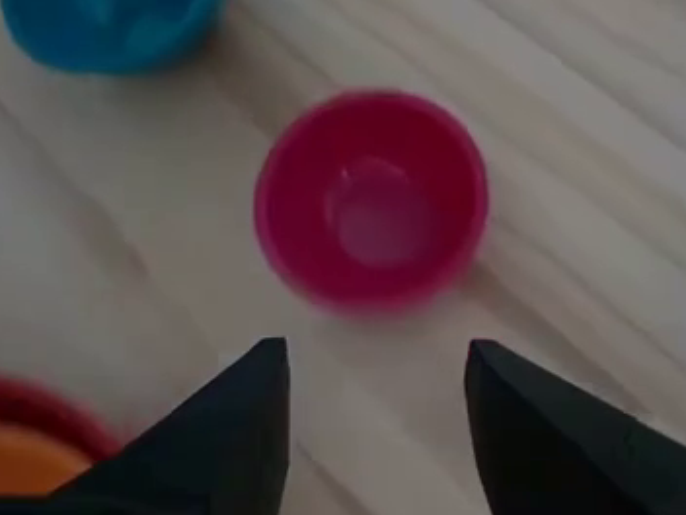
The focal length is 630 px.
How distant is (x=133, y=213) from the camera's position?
0.396 metres

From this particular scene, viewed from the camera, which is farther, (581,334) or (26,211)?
(26,211)

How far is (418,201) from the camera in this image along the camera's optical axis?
34.4 cm

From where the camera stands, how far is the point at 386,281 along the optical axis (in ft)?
1.082

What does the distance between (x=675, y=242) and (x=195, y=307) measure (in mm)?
262

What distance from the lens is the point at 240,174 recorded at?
0.385 meters

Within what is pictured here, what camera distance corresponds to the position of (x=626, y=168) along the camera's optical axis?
1.111 ft

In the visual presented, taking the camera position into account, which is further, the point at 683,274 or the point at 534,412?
the point at 683,274

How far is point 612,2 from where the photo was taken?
359 mm

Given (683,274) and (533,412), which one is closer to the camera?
(533,412)

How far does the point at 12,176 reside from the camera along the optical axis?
42.2cm

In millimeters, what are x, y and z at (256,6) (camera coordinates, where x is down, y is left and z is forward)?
(-163, 57, 409)

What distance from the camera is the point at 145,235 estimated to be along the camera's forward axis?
391 mm

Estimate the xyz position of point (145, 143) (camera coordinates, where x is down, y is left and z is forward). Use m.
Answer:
(-0.074, 0.129, 0.405)

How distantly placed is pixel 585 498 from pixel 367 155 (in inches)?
11.39

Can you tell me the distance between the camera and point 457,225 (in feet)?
1.040

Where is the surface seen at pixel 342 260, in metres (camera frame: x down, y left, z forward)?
(0.002, 0.001, 0.345)

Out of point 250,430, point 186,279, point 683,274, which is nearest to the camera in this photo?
point 250,430

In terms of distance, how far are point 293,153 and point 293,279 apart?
6.8cm

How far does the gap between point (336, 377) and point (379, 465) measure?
0.166 feet

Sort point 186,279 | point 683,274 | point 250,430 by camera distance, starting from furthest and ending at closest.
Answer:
point 186,279 > point 683,274 > point 250,430

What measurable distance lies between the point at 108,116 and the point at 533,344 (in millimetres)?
302

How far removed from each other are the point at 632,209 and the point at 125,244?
292mm
